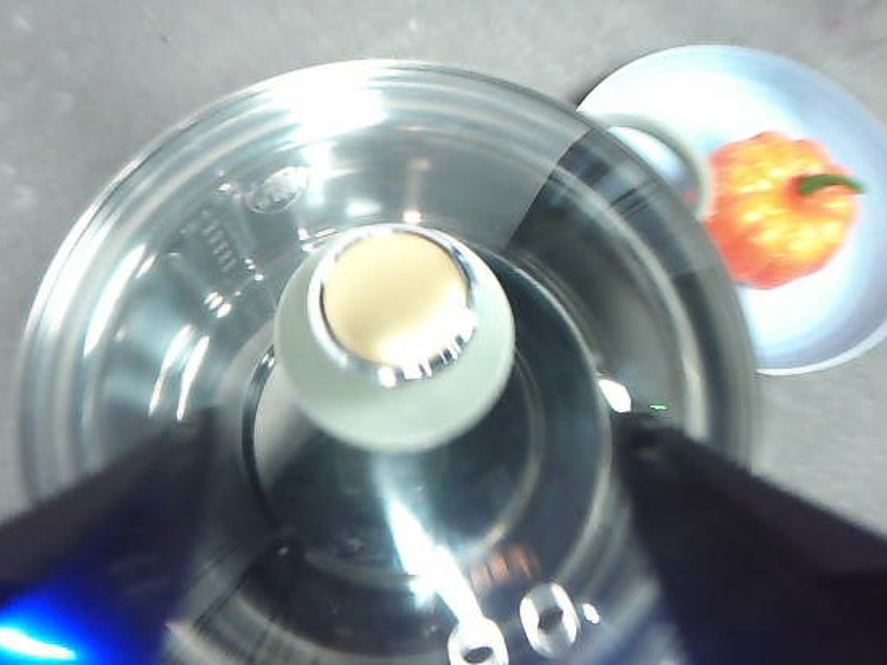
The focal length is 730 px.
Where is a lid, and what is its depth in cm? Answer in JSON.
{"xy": [414, 277], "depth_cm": 19.4}
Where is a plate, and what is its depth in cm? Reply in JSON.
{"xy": [707, 94], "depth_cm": 45.4}
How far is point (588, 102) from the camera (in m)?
0.43
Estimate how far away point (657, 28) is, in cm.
47.8
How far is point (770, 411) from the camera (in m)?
0.38
